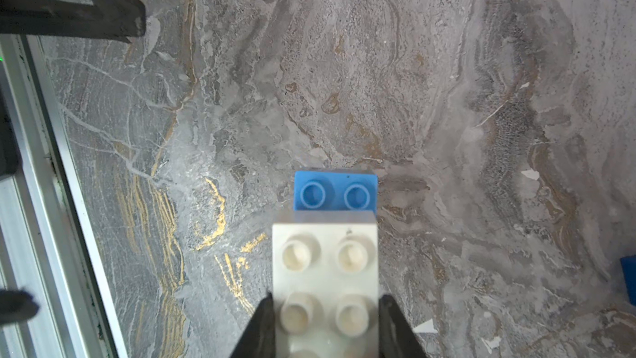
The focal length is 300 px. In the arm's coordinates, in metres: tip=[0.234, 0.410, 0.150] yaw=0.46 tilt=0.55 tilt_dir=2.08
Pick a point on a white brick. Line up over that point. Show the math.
White brick: at (326, 250)
Where the gripper would land: (330, 315)
Gap right in the picture: about -0.001 m
Gap up in the picture: about 0.020 m
Picture right, in the arm's axes = (cos(yaw), sin(yaw)) = (cos(0.46), sin(0.46)) = (0.896, 0.444)
Picture up, in the arm's axes = (-sin(yaw), cos(yaw)) = (-0.444, 0.896)
Move = gap right * picture right + gap up * picture up = -0.001 * (0.896, 0.444) + 0.020 * (-0.444, 0.896) = (-0.010, 0.017) m
Goal = tip + move = (0.234, 0.410) + (-0.010, 0.017) = (0.224, 0.427) m
Length of the move = sqrt((-0.010)^2 + 0.017^2) = 0.01972 m
Lined up before moving (within 0.02 m)? 0.01972 < 0.02, so yes
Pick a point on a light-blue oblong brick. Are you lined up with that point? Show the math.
Light-blue oblong brick: at (335, 192)
Where the gripper would land: (330, 315)
Gap right in the picture: about 0.001 m
Gap up in the picture: about 0.034 m
Picture right, in the arm's axes = (cos(yaw), sin(yaw)) = (cos(0.46), sin(0.46)) = (0.896, 0.444)
Picture up, in the arm's axes = (-sin(yaw), cos(yaw)) = (-0.444, 0.896)
Move = gap right * picture right + gap up * picture up = 0.001 * (0.896, 0.444) + 0.034 * (-0.444, 0.896) = (-0.014, 0.031) m
Goal = tip + move = (0.234, 0.410) + (-0.014, 0.031) = (0.220, 0.441) m
Length of the move = sqrt((-0.014)^2 + 0.031^2) = 0.034 m
Lined up (within 0.02 m)? 0.034 >= 0.02, so no
